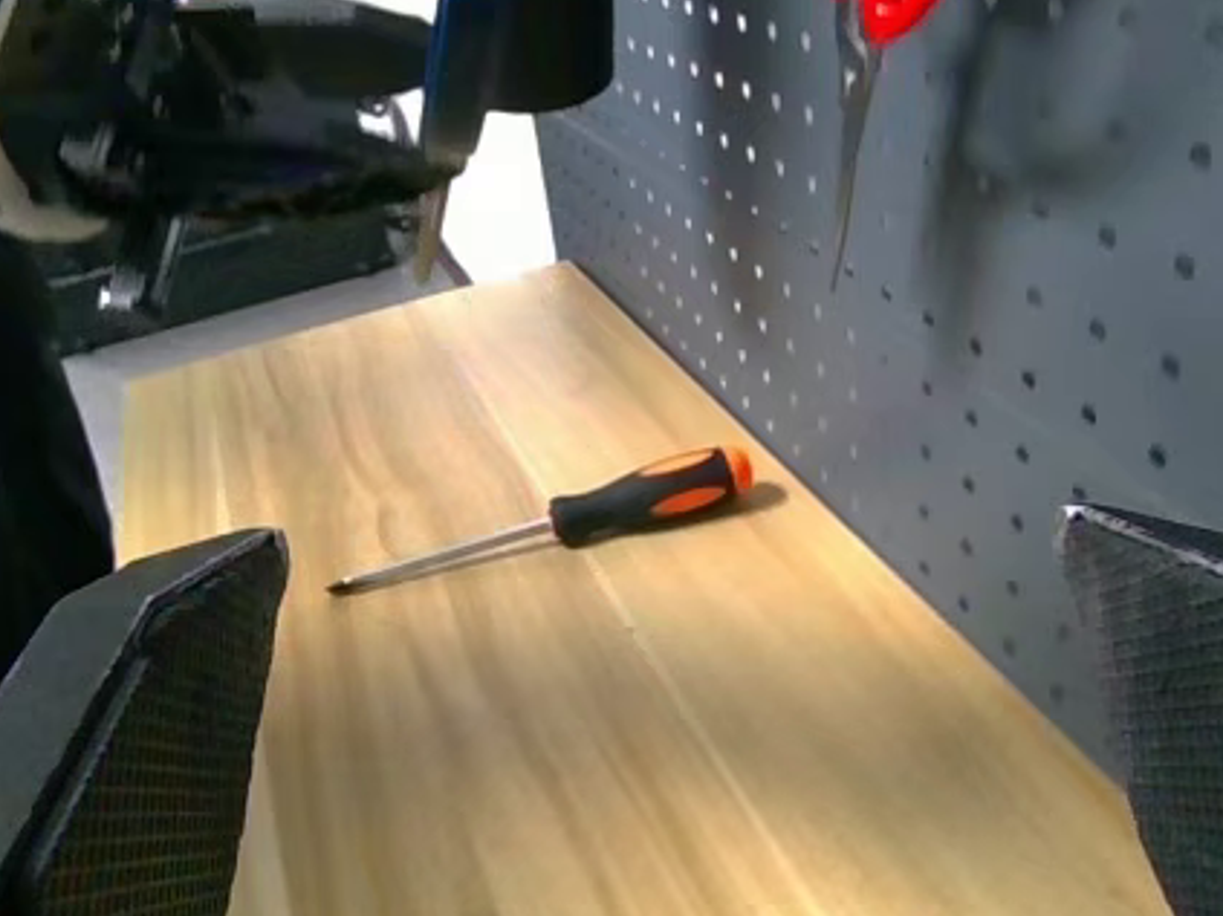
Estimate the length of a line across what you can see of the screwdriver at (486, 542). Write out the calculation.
Real span ≈ 18.1 cm
Edges: (328, 588), (750, 467)
Span in the image = √((750 − 328)² + (588 − 467)²) = 439 px
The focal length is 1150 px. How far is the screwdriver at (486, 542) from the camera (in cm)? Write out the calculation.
Depth = focal length × real span / span in the image = 1150 × 18.1 / 439 = 47.4 cm
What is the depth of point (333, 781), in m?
0.38
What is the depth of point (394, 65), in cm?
30.1
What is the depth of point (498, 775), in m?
0.37
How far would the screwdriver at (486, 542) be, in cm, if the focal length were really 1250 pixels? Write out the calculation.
Depth = focal length × real span / span in the image = 1250 × 18.1 / 439 = 51.5 cm
